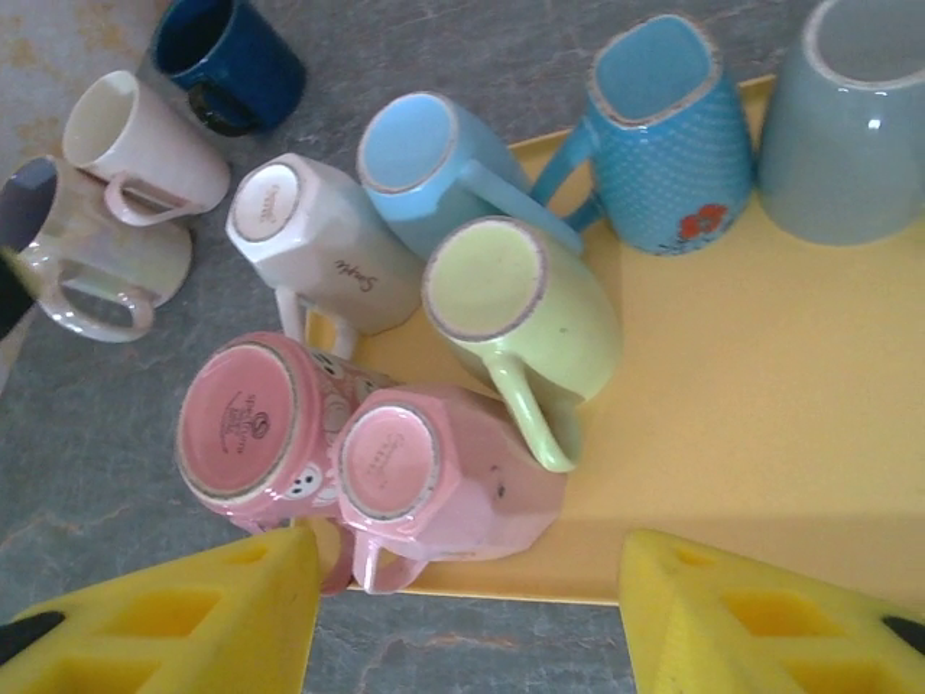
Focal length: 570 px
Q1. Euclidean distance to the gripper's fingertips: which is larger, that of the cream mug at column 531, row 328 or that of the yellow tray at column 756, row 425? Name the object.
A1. yellow tray

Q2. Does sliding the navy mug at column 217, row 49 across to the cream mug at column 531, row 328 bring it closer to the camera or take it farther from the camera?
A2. closer

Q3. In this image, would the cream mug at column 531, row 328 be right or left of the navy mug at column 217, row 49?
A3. right

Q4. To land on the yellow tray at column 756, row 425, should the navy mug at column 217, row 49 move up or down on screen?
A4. down

